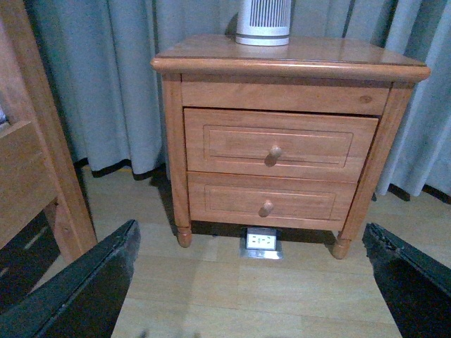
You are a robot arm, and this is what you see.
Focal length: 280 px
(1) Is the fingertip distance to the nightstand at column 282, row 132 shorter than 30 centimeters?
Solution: no
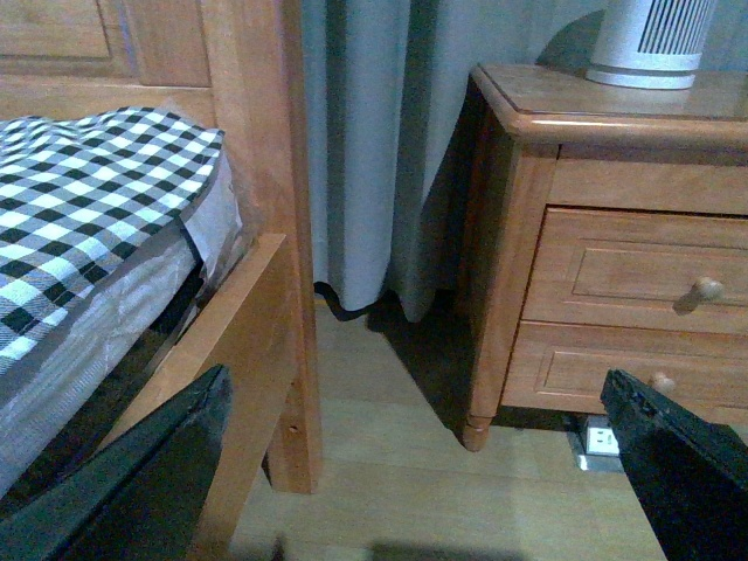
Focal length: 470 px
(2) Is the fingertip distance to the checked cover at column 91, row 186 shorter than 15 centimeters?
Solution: no
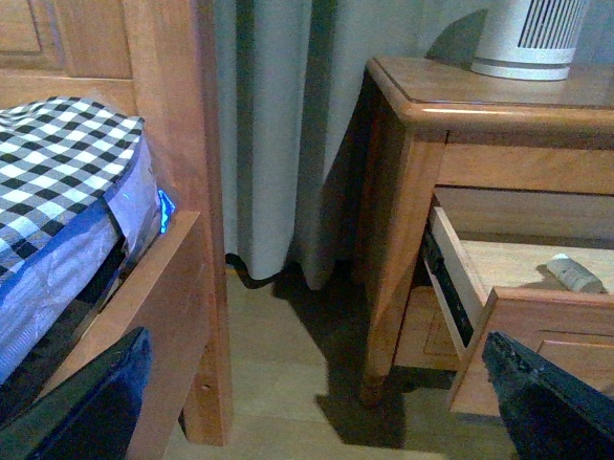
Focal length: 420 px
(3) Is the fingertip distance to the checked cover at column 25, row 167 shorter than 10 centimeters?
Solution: no
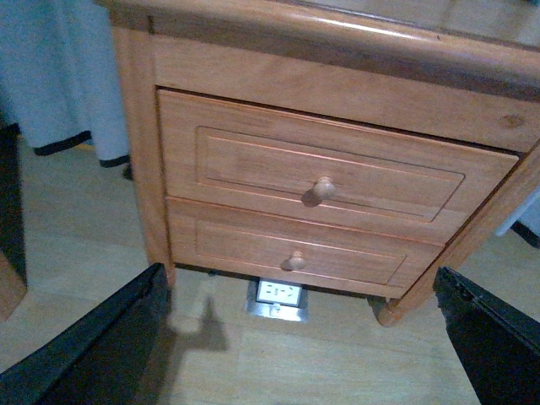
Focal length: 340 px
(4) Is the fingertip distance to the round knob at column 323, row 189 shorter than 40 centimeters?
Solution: yes
